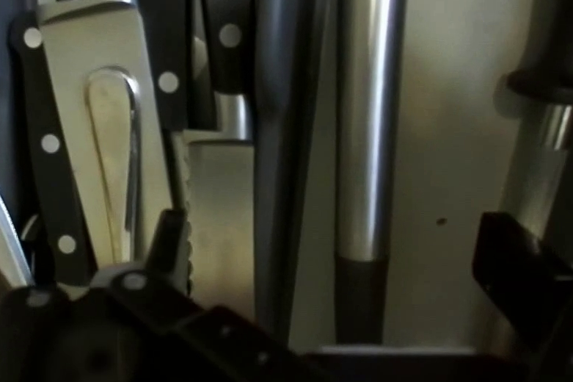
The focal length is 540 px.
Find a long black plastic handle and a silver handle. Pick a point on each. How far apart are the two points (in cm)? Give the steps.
Long black plastic handle: at (287, 88), depth ≈ 17.9 cm
Silver handle: at (370, 88), depth ≈ 17.0 cm
Gap across the image ≈ 2.5 cm
Depth gap = 17.9 − 17.0 = 0.9 cm
Distance = √(gap across the image² + depth gap²) = √(2.5² + 0.9²) = 2.7 cm
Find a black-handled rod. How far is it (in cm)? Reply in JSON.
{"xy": [554, 124], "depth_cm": 17.3}
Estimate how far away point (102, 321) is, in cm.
11.1
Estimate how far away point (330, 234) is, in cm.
21.0
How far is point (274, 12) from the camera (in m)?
0.163
